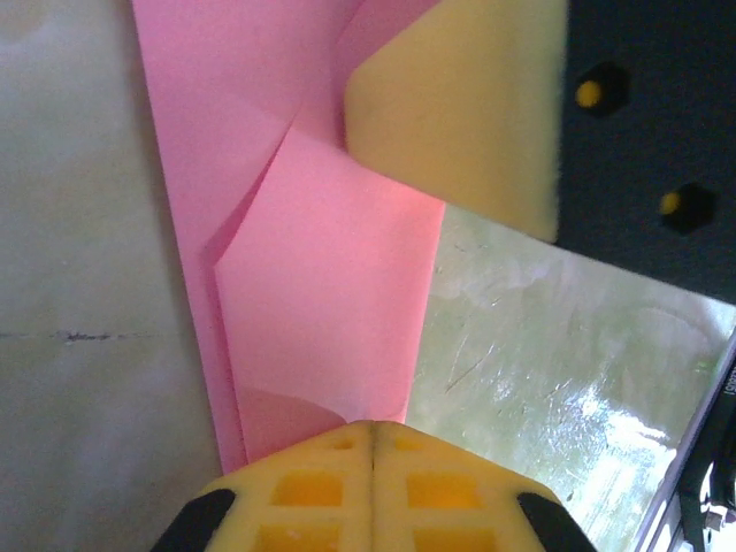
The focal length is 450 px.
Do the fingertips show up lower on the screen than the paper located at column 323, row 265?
Yes.
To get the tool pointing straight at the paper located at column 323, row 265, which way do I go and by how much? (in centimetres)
Left: 1 centimetre and up: 3 centimetres.
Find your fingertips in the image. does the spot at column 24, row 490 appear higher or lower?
In the image, the spot at column 24, row 490 appears lower than the fingertips.
